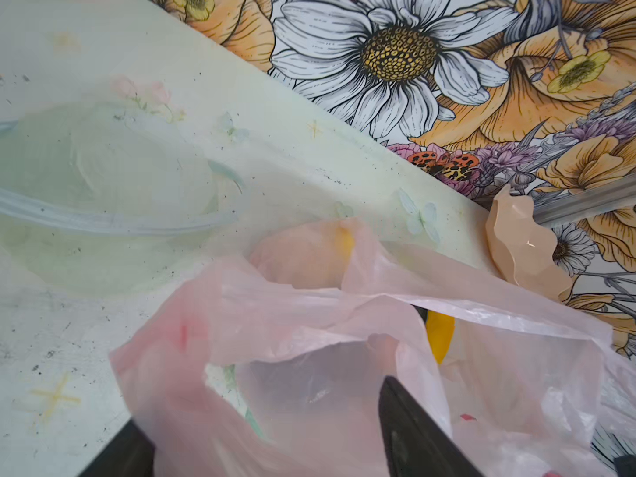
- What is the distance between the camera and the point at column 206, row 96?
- about 14.4in
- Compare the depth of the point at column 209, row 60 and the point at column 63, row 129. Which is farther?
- the point at column 209, row 60
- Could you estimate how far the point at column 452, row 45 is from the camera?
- about 16.5in
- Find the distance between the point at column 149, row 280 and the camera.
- about 10.4in
